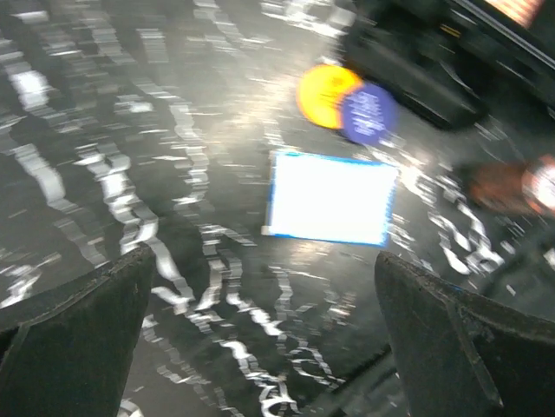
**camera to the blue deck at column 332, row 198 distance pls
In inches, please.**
about 11.3in

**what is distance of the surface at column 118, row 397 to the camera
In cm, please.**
about 11.5cm

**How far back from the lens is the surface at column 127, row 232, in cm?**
about 29.6cm

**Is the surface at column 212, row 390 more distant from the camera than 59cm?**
no

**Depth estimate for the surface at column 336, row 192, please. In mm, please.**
about 287mm

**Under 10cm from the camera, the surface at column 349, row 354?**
no

